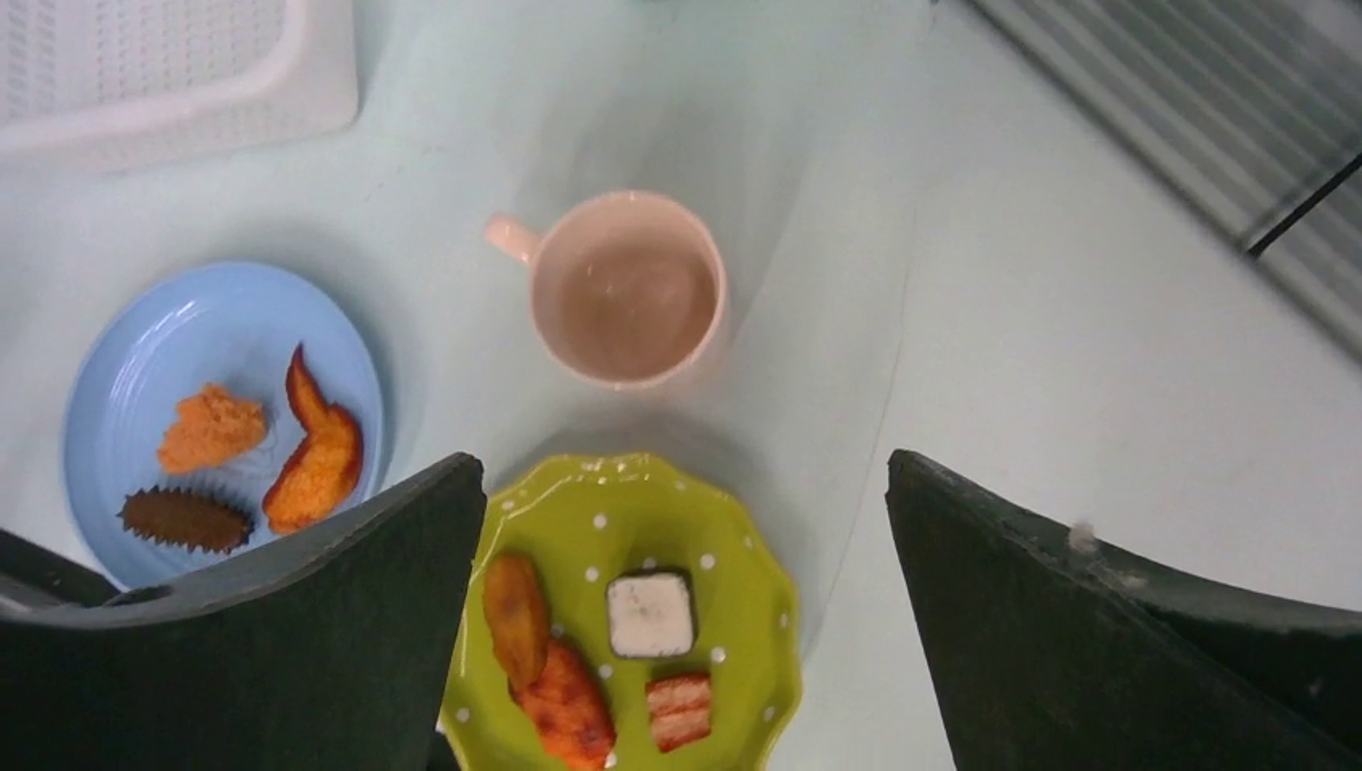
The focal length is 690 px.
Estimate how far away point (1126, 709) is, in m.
0.070
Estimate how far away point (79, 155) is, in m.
0.389
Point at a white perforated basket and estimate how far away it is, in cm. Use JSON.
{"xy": [126, 55], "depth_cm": 44.8}
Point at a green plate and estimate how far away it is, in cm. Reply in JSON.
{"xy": [603, 514], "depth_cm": 36.8}
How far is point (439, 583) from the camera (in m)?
0.122
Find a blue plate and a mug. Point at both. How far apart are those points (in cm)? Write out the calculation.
Blue plate: pixel (219, 322), depth ≈ 41.0 cm
Mug: pixel (627, 264), depth ≈ 36.0 cm
Offset in the image plane ≈ 25.1 cm
Depth offset = 41.0 − 36.0 = 5.0 cm
Straight-line distance = √(offset in the image plane² + depth offset²) = √(25.1² + 5.0²) = 25.6 cm
